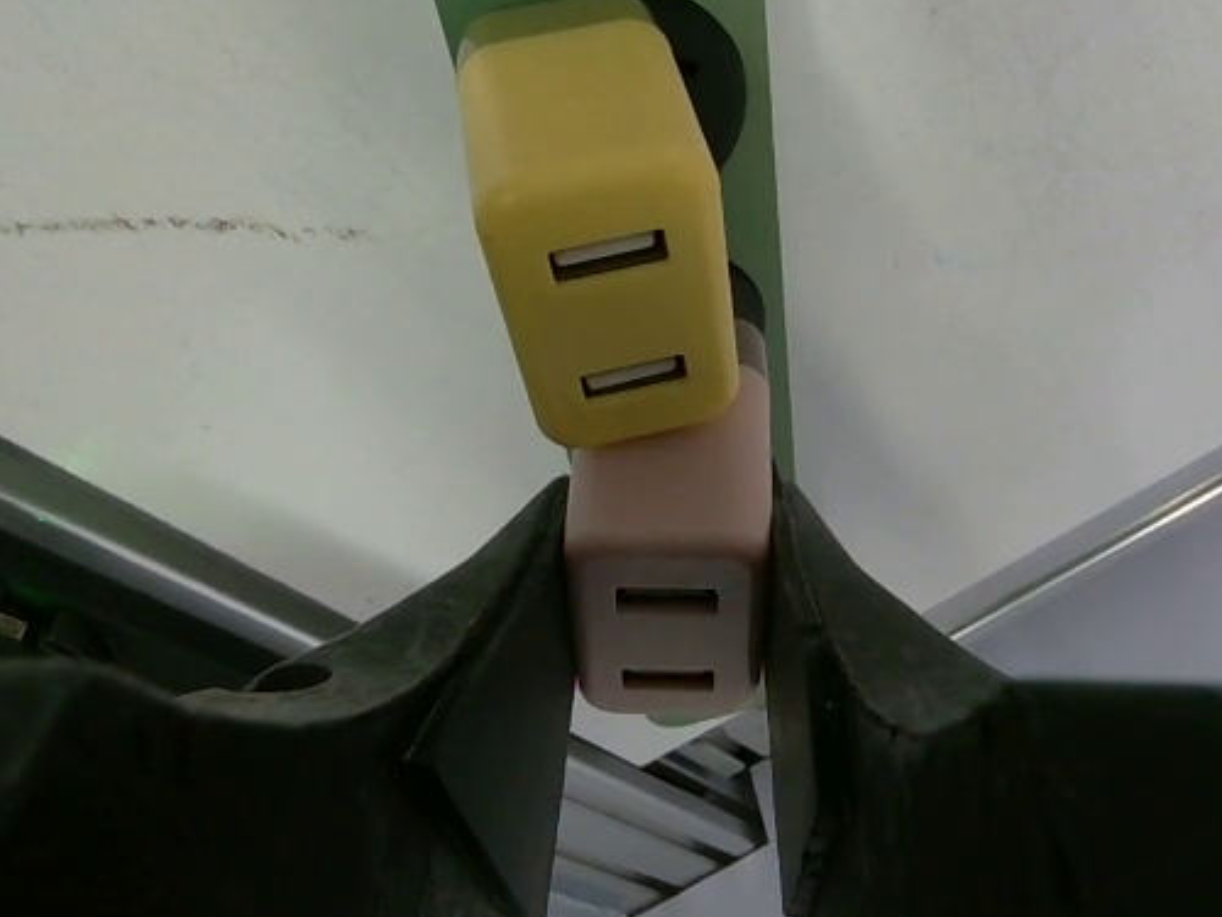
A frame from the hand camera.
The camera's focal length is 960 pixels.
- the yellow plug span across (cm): 2.5
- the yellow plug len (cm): 5.7
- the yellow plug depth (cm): 9.9
